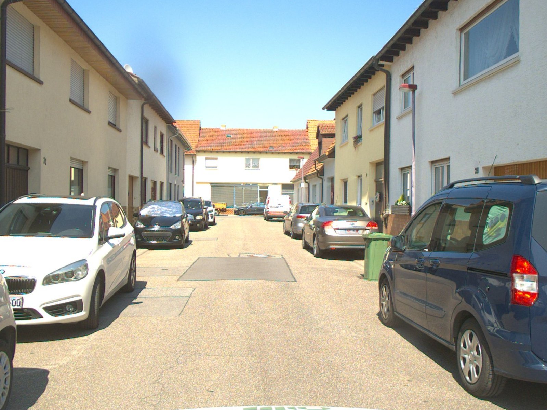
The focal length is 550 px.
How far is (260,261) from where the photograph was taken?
1378 centimetres

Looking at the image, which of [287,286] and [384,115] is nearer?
[287,286]

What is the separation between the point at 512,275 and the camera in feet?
13.8

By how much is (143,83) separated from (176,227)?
8.33 m

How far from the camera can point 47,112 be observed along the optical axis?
13286mm

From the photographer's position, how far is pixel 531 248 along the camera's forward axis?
4038mm

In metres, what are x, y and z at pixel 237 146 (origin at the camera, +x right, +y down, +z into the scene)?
(-3.91, -6.02, 59.84)

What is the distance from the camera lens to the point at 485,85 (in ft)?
37.3

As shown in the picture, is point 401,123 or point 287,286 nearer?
point 287,286

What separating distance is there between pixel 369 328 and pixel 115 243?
11.9ft

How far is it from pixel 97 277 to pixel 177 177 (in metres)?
35.9

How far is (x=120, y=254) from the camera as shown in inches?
307

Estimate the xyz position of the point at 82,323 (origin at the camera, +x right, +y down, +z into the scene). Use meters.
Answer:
(-2.24, 1.32, 6.42)

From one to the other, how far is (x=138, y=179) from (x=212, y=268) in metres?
14.7

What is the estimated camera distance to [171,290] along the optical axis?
30.8 feet

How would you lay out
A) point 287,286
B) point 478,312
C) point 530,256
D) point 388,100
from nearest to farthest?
1. point 530,256
2. point 478,312
3. point 287,286
4. point 388,100

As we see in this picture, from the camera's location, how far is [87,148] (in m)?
16.8

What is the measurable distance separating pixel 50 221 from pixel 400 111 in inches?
487

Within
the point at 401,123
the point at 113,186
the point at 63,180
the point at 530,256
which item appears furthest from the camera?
the point at 113,186

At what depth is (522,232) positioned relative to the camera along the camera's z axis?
4.16 meters

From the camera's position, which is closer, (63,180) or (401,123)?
(63,180)

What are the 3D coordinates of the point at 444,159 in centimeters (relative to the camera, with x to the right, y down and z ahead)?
(429, -110, 1400)

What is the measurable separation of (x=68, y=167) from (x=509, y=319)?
13.2 metres
